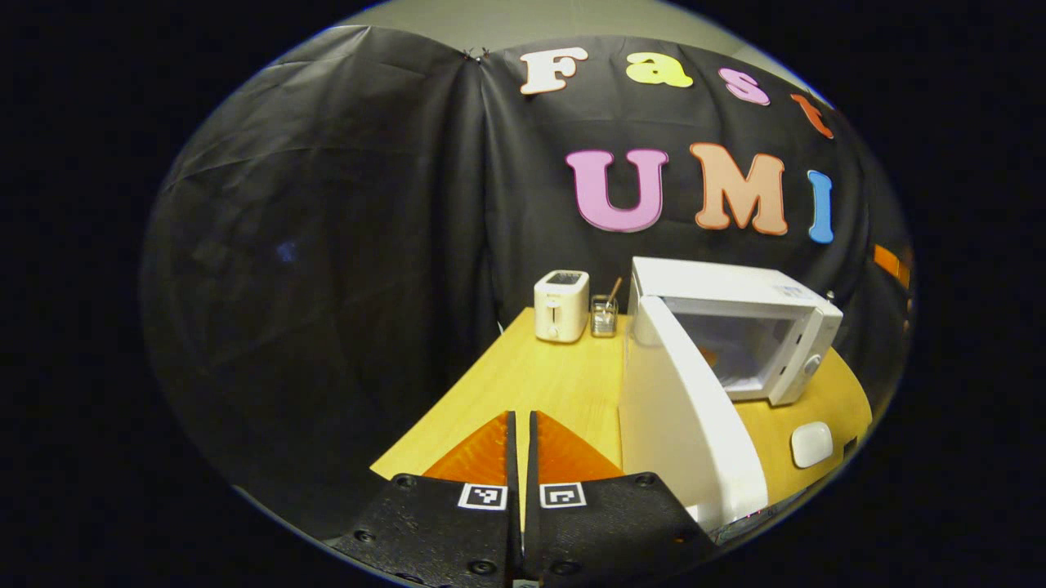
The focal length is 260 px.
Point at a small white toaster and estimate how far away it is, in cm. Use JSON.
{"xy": [560, 288], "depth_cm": 65.2}
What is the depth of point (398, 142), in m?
0.500
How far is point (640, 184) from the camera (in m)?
0.648
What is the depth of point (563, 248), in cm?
82.4
